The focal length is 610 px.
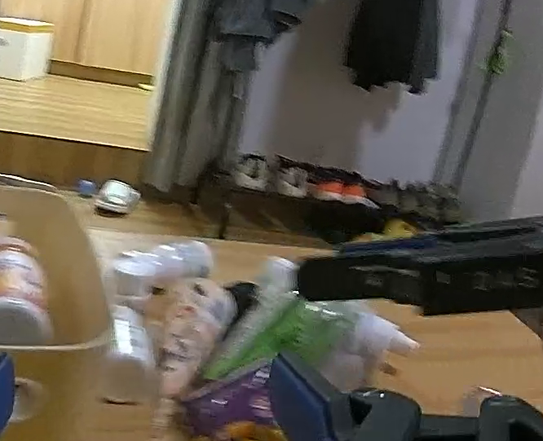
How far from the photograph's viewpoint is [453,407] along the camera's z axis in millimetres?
408

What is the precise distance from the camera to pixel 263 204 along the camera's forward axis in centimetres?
234.3

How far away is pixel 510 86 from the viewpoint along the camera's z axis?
7.280 feet

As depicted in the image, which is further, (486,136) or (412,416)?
(486,136)

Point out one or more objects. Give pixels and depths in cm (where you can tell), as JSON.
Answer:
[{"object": "cream storage bin", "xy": [20, 363]}, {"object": "purple snack packet", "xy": [228, 425], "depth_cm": 28.8}, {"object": "green-and-white pouch", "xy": [273, 327], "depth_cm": 35.2}, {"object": "orange label", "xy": [11, 287], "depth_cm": 31.0}, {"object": "wooden table", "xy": [461, 368], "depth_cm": 46.8}, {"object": "clothes rack", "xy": [395, 1], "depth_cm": 183.1}]

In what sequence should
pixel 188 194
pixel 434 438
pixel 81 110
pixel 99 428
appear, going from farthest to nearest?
pixel 81 110 → pixel 188 194 → pixel 99 428 → pixel 434 438

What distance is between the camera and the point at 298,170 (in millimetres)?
2138

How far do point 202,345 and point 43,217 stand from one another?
5.56 inches

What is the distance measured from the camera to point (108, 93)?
317.3cm

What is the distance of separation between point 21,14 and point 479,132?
2.596m

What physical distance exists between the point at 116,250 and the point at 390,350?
24.3cm

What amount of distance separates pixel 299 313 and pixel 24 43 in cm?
305.0

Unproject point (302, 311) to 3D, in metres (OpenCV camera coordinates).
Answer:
(0.019, 0.053, 0.354)

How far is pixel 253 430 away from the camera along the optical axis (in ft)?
0.937

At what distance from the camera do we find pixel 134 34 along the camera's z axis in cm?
344.0

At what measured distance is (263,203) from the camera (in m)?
2.338

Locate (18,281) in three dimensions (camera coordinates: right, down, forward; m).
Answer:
(-0.140, 0.035, 0.317)

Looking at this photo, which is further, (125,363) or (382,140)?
(382,140)
